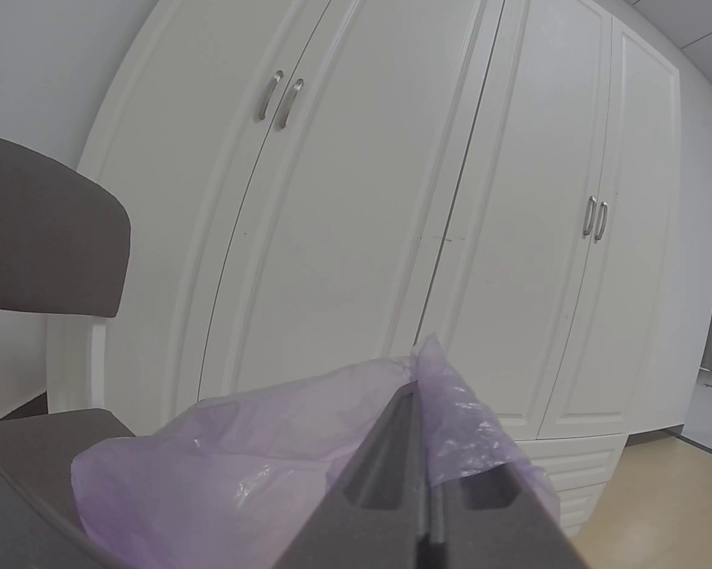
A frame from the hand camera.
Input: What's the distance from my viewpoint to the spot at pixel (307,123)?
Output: 57.1 cm.
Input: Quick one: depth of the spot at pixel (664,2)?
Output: 85.7 cm.
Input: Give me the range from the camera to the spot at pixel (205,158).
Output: 56.8 cm.
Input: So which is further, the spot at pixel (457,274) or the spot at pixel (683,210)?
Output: The spot at pixel (683,210).
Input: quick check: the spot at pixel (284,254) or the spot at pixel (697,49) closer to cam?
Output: The spot at pixel (284,254).
